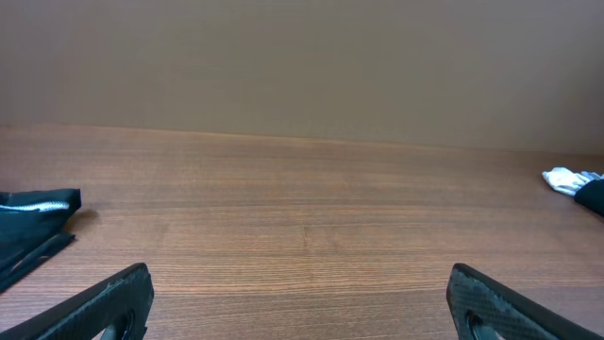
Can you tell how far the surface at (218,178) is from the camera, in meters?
roughly 0.461 meters
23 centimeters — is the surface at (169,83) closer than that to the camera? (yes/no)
no
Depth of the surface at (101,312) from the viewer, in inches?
roughly 2.8 inches
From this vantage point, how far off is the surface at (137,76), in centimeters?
roughly 53.0 centimeters
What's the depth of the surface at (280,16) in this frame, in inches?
roughly 20.1 inches
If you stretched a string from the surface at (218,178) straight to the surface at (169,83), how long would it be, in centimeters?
roughly 21.7 centimeters
